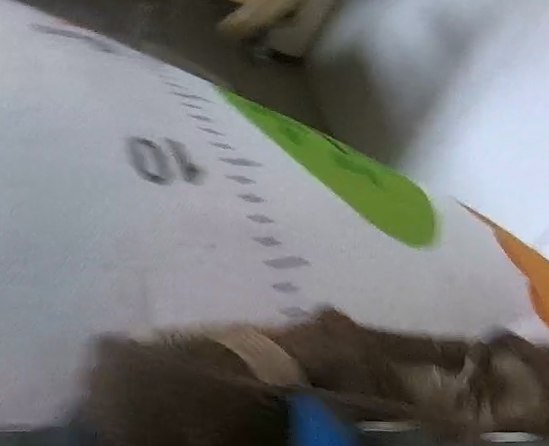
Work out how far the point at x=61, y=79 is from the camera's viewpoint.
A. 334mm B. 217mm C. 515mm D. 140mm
B
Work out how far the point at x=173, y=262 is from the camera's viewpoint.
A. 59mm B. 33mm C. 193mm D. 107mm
C
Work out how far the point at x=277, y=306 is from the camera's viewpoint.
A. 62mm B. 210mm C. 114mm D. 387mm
B
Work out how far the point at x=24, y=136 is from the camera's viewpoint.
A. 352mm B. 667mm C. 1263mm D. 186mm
D
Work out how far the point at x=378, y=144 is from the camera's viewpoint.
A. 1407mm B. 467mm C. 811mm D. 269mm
A
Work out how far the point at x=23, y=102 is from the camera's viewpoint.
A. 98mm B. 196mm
B
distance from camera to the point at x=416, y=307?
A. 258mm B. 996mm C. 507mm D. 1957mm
A
